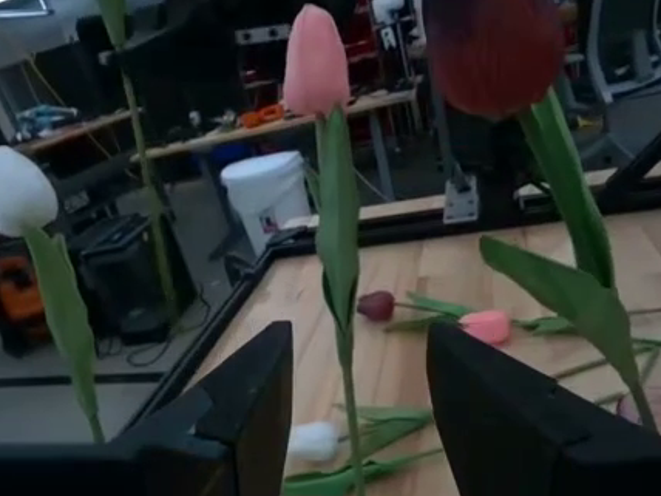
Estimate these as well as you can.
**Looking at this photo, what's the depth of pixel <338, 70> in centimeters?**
roughly 21.0 cm

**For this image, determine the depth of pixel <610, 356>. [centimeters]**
roughly 17.2 cm

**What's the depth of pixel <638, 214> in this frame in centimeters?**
roughly 66.5 cm

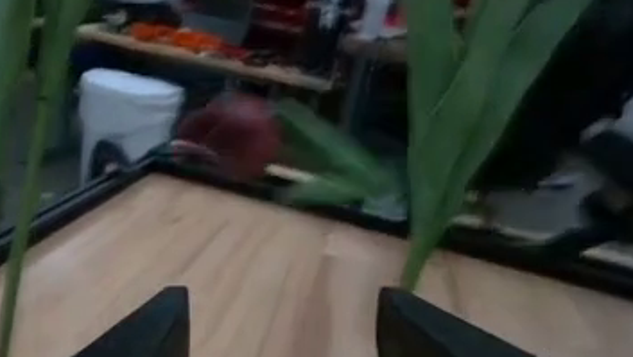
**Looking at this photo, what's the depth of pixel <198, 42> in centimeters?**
roughly 288.5 cm

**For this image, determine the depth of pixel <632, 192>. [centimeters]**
roughly 31.0 cm

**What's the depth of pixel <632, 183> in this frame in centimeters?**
roughly 31.0 cm

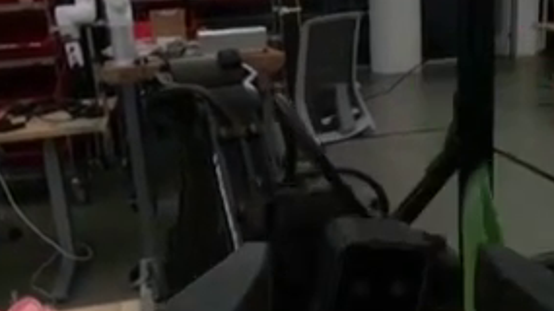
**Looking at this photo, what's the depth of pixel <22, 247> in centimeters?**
roughly 333.1 cm

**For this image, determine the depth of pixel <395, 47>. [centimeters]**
roughly 564.6 cm

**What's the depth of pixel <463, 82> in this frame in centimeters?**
roughly 75.1 cm

